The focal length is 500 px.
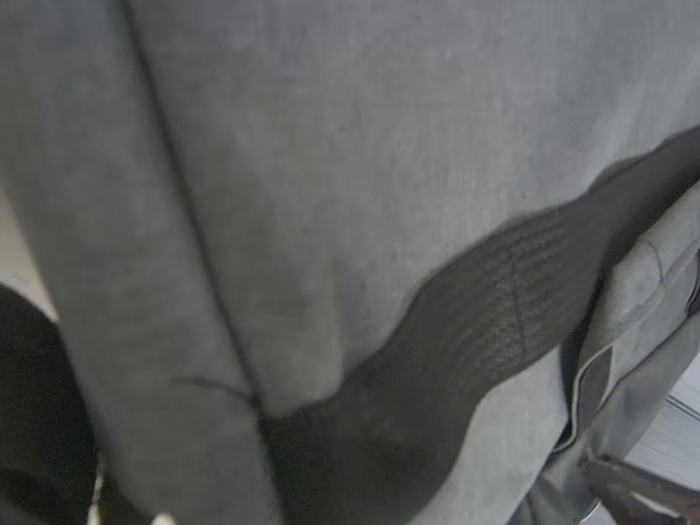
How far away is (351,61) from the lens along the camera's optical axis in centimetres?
6.9

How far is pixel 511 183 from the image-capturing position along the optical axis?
0.335 ft

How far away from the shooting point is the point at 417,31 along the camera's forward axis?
0.247 ft

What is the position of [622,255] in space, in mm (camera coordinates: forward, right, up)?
(159, 84, 2)

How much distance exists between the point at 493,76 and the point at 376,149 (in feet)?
0.10

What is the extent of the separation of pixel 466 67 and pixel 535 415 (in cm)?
9.8

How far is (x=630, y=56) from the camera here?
0.400 ft

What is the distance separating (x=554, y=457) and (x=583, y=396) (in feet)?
0.08

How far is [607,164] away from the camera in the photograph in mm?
131

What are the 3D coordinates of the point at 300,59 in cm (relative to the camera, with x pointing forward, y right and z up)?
(6.4, -0.6, 2.4)

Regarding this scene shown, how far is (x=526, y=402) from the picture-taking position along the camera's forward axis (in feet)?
0.45

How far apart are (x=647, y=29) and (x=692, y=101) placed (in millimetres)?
54

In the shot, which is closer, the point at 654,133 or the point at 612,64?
the point at 612,64

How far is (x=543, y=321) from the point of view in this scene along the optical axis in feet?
0.42

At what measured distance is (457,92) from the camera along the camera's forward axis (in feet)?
0.28

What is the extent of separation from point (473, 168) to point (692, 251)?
13.6 cm

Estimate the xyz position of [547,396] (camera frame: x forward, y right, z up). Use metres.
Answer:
(0.147, 0.056, -0.036)

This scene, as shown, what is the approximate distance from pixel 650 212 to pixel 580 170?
6.3cm

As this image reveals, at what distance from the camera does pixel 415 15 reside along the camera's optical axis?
74 mm
